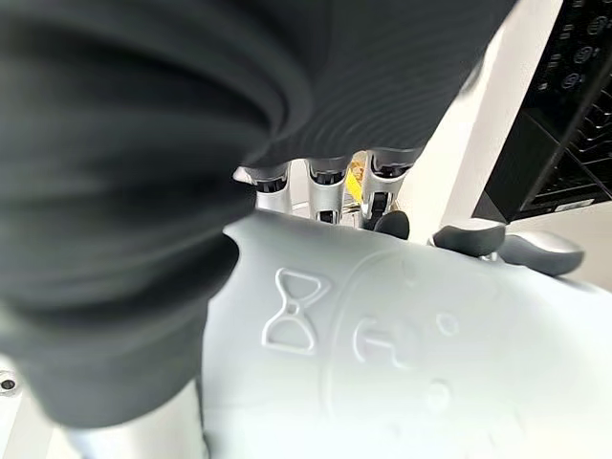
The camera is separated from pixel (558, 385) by 8 centimeters.
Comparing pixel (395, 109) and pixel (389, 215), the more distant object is pixel (389, 215).
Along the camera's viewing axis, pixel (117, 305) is 5 centimeters out.
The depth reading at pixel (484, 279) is 9 centimeters.
